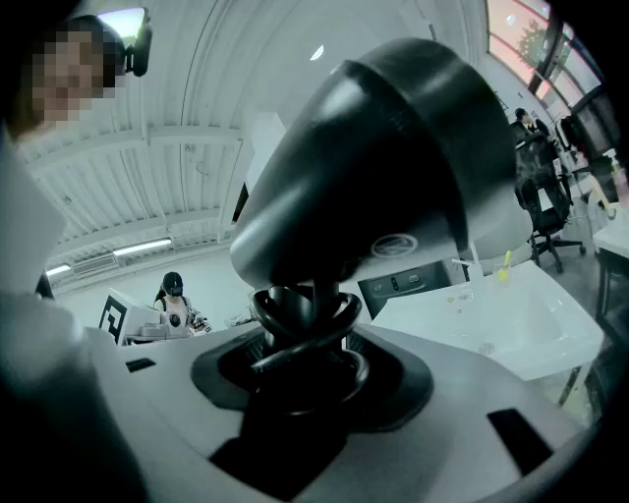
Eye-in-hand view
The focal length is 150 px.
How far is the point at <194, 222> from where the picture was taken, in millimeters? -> 2609 millimeters.
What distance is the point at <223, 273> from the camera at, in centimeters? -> 377.0 centimeters.
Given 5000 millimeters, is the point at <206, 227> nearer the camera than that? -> Yep.
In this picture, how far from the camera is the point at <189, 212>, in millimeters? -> 2440 millimeters.
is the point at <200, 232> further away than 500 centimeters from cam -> Nope.
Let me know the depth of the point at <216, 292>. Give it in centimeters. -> 350.5 centimeters.
